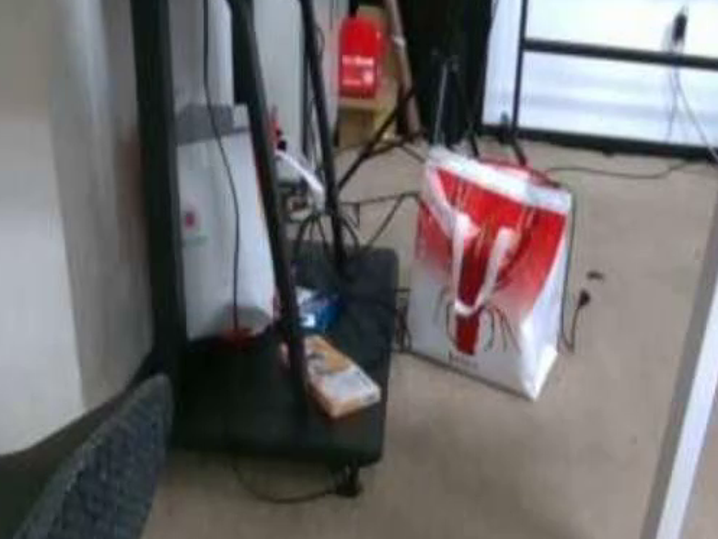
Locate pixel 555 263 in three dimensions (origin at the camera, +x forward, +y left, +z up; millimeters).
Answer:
(1231, -351, 5)

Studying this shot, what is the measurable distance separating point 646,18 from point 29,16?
7.983ft

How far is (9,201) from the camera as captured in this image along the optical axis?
0.90 m

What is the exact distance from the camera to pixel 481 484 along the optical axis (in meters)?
1.08

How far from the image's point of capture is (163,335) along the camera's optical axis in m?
1.06

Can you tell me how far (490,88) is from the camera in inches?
109.83

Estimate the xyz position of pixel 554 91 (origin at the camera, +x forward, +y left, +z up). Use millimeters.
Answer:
(2800, -780, 523)

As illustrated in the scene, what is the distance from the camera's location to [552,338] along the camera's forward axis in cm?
138.7

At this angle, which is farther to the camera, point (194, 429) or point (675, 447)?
point (194, 429)

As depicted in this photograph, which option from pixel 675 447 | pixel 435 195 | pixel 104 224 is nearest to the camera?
pixel 675 447

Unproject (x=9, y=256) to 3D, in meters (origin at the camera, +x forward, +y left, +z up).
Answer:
(0.918, 0.445, 0.010)

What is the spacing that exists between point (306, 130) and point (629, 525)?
1061mm

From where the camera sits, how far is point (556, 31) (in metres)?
2.75

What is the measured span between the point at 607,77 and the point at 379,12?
91.4 cm

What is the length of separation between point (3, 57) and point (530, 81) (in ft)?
7.43

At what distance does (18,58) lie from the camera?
846 millimetres

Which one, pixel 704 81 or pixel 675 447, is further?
pixel 704 81

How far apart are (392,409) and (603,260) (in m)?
0.92

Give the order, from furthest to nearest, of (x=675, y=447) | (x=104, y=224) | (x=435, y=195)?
(x=435, y=195)
(x=104, y=224)
(x=675, y=447)

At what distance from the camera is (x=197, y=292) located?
111.5 centimetres

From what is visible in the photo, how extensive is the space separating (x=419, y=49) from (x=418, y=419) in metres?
1.73

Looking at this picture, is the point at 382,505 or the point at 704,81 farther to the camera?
the point at 704,81

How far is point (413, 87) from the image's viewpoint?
8.906ft
